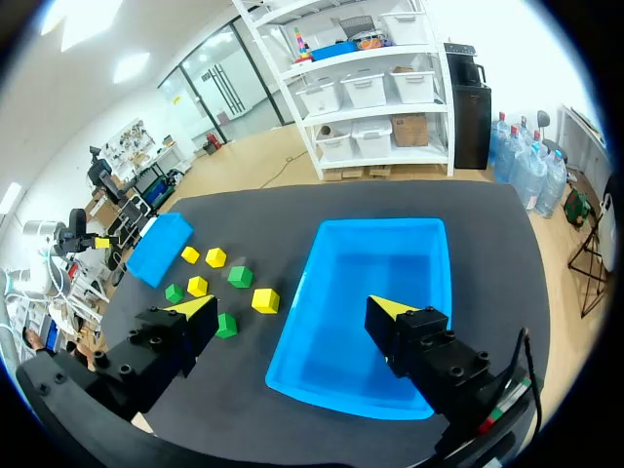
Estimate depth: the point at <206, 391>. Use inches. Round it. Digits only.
9
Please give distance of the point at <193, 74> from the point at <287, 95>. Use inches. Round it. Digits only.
133
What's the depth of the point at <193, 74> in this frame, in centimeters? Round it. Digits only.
288
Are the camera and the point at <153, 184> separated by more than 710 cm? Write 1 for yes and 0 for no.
0
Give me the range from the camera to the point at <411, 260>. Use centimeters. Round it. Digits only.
27
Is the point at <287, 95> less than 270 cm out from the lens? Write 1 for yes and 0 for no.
1
